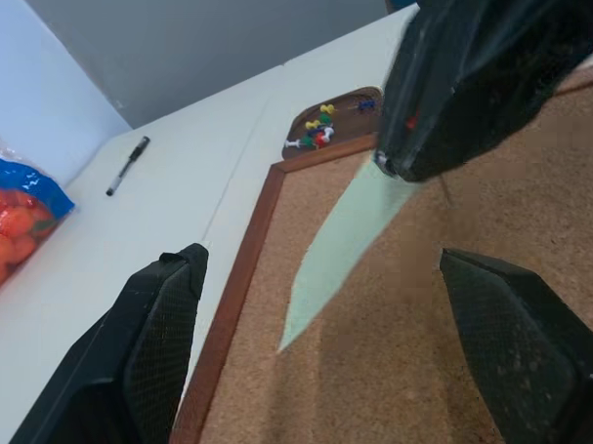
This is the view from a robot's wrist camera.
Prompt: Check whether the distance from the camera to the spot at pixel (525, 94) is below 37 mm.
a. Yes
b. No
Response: b

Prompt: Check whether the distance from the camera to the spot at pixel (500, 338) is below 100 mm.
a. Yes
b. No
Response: a

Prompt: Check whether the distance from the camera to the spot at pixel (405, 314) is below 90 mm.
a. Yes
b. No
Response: b

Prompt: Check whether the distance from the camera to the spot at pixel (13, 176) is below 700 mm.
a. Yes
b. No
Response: a

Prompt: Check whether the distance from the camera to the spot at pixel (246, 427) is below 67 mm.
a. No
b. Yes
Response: a

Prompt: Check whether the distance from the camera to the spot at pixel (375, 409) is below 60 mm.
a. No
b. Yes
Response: a

